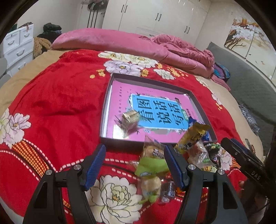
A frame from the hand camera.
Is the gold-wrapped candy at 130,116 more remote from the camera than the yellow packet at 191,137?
yes
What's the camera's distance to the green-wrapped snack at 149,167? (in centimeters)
13.3 cm
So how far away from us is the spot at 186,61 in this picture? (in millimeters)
656 mm
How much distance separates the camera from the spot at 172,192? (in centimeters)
13.7 cm
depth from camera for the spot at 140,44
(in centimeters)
55.6 cm
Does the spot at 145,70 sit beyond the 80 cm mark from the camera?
no
